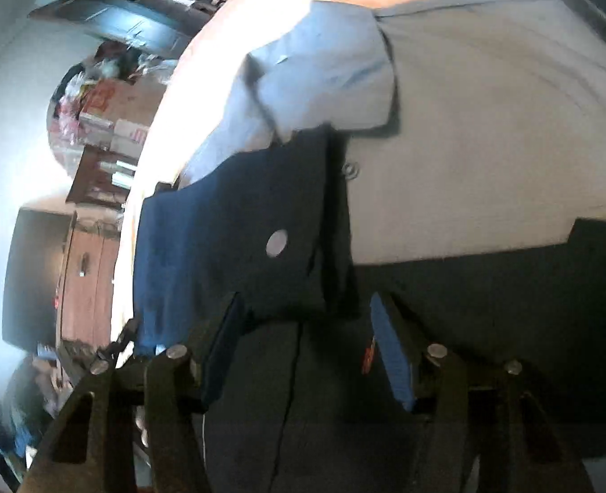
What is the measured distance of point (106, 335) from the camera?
3.583 ft

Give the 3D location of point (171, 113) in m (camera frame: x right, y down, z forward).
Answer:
(-0.386, -0.383, 0.664)

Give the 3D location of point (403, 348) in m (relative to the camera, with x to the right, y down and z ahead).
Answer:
(0.031, 0.032, 0.076)

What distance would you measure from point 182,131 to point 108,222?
1.29 metres

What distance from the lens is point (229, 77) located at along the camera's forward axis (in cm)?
36.9

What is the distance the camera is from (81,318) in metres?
1.02

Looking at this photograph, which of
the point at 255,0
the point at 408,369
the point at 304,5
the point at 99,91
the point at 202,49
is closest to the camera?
the point at 408,369

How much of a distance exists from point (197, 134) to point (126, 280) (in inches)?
16.64

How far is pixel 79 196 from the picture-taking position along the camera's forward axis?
133.3 cm

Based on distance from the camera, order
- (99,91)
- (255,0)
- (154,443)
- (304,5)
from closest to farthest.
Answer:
(154,443) → (304,5) → (255,0) → (99,91)

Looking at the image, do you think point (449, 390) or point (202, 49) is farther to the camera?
point (202, 49)

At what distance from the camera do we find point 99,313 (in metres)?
1.09

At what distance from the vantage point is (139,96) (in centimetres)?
141.3

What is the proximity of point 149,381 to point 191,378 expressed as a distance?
0.01m

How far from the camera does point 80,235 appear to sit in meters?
1.08

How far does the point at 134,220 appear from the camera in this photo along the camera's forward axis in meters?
0.66

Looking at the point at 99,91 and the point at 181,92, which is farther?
the point at 99,91

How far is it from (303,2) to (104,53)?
223.3 centimetres

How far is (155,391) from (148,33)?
2669 millimetres

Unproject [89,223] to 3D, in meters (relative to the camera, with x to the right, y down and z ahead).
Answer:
(-1.244, -0.110, 1.231)

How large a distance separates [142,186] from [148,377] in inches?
30.43

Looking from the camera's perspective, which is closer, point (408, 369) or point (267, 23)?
point (408, 369)

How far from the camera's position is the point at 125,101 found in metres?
1.34
